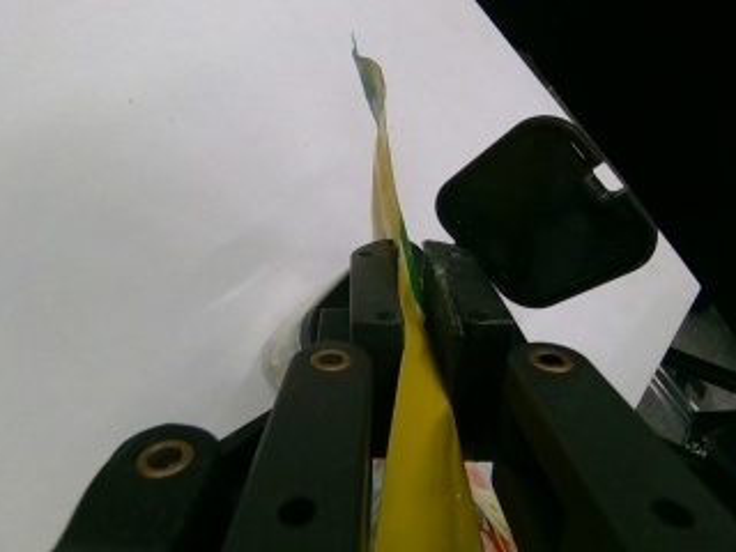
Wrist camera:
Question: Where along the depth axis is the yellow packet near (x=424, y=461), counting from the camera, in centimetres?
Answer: It's about 7.4 centimetres away.

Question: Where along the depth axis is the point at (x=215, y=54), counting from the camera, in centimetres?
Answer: It's about 30.7 centimetres away.

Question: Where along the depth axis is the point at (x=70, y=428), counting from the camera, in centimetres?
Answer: It's about 22.1 centimetres away.

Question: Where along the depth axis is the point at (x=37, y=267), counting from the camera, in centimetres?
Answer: It's about 23.2 centimetres away.

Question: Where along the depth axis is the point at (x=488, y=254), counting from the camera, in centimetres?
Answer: It's about 22.7 centimetres away.

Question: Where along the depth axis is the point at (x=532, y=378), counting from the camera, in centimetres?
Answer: It's about 7.1 centimetres away.

